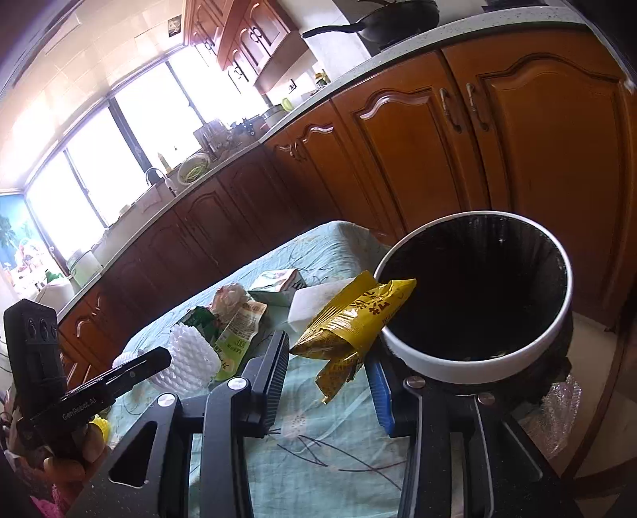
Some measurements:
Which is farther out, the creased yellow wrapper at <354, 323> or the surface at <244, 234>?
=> the surface at <244, 234>
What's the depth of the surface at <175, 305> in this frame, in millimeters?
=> 1423 mm
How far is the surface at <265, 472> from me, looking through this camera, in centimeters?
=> 15.4 cm
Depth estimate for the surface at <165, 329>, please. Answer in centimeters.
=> 50.6 cm
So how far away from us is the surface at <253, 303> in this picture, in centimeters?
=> 31.9 cm
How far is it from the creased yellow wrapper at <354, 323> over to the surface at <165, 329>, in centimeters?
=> 58.1 cm
